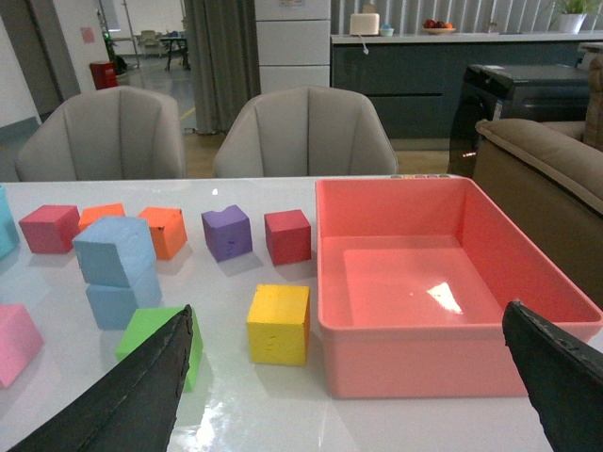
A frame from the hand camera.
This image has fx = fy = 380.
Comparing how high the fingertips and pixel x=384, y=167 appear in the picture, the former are lower.
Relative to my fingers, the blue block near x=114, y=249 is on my left.
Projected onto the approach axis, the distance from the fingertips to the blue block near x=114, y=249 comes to 0.26 m.
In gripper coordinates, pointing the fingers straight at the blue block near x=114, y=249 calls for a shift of 0.21 m to the left and 0.15 m down.
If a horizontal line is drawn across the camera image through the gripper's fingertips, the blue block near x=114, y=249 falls above it.
